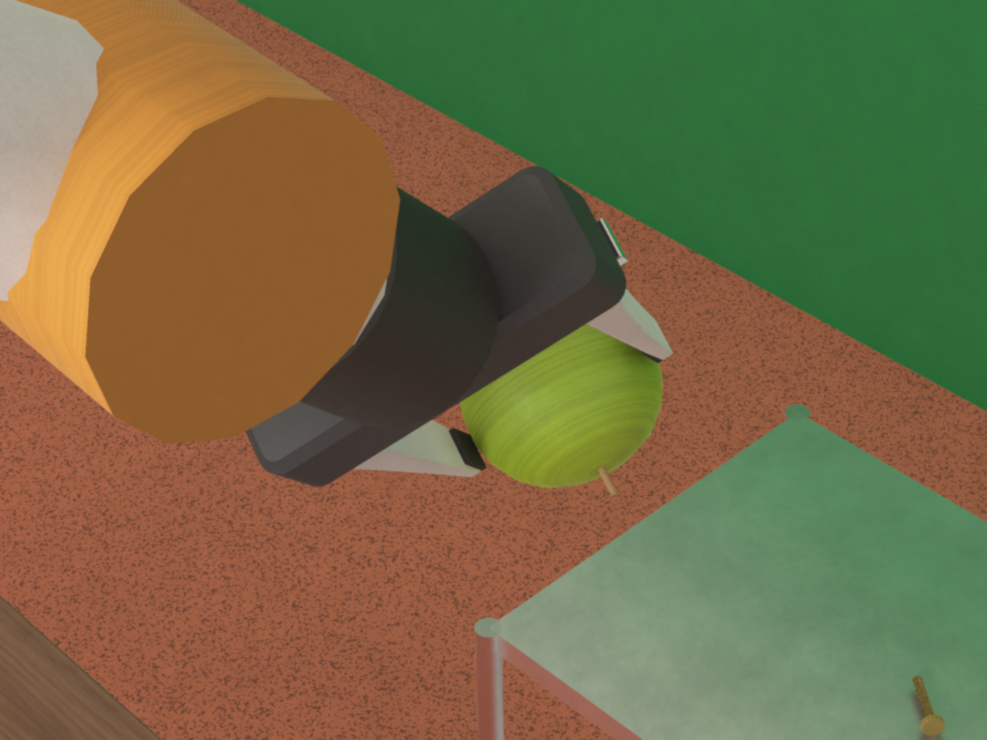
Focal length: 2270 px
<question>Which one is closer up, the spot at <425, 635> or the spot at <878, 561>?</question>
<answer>the spot at <878, 561></answer>
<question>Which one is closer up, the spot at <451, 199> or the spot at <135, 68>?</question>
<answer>the spot at <135, 68></answer>
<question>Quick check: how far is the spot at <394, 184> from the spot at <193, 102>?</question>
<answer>5.7 centimeters</answer>
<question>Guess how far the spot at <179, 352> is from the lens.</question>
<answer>47.7 centimeters</answer>
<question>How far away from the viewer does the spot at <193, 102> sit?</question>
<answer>45.9 centimeters</answer>
